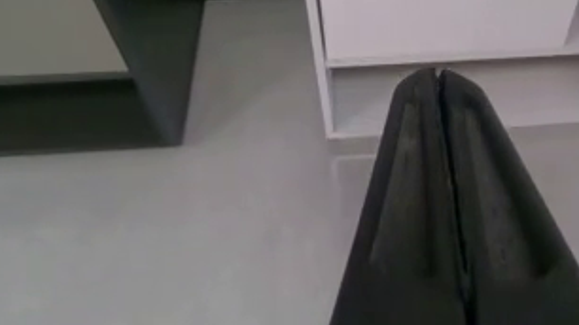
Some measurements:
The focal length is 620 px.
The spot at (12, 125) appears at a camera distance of 72.3 centimeters.
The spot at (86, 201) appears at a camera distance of 69.9 centimeters.
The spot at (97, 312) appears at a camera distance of 63.3 centimeters.
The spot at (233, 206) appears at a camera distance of 67.4 centimeters.
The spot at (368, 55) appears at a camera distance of 58.3 centimeters.
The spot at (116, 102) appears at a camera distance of 71.3 centimeters.
